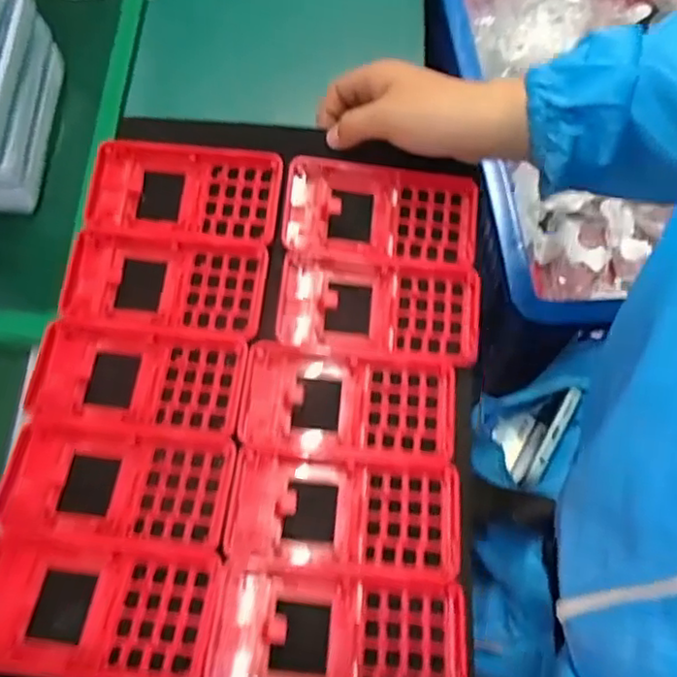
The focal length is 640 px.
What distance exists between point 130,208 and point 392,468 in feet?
0.773

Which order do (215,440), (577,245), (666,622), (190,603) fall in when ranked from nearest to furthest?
(666,622) < (190,603) < (215,440) < (577,245)

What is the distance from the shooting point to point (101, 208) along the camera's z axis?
0.420 m

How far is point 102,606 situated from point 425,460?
18.6 cm

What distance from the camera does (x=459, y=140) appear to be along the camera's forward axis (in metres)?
0.398

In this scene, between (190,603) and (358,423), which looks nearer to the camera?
(190,603)

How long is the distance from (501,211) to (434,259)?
13.3 centimetres

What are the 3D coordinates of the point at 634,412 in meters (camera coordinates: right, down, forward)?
(0.111, 0.028, 0.238)

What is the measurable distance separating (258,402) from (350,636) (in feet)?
0.456

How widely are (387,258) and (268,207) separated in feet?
0.278

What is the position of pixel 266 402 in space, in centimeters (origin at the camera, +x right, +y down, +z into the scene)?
(-4.3, 3.9, 38.8)

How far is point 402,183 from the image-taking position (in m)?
0.422

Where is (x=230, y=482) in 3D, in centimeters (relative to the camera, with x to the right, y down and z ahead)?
(-6.0, 8.0, 35.9)

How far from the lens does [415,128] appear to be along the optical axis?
1.314 feet

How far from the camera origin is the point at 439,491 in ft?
1.188

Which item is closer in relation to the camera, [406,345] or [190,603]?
[190,603]

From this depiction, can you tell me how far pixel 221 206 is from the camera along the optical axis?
1.380 ft

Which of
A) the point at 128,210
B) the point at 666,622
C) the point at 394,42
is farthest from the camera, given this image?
the point at 394,42

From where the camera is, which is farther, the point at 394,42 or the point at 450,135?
the point at 394,42

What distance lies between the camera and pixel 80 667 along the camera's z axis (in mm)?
310

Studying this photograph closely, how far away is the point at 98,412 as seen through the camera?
378 millimetres

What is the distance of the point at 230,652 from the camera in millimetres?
310

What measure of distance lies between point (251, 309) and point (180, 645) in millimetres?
190
